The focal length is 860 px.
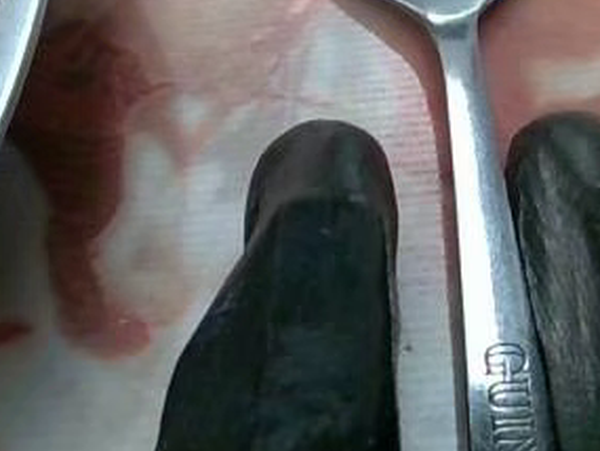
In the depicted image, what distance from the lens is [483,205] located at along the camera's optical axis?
9.6cm

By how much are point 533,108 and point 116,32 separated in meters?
0.058

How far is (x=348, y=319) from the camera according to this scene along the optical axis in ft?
0.222

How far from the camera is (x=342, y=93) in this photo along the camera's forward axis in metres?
0.112

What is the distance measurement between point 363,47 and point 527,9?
0.023 m

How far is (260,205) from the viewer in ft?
0.303

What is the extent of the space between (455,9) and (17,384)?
0.232 ft

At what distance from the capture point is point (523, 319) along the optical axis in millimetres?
89

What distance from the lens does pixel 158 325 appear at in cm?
10.0

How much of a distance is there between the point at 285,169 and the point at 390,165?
2.1 cm

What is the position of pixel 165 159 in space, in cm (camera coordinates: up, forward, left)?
(0.9, 10.9, 1.7)

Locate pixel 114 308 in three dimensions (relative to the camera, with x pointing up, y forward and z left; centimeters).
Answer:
(-1.0, 10.1, 2.2)

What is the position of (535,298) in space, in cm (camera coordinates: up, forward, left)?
(-0.7, 8.7, -2.4)

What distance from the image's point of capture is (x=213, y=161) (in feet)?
0.356

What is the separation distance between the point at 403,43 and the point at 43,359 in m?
0.061

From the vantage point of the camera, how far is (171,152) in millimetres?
110

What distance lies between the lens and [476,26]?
110mm
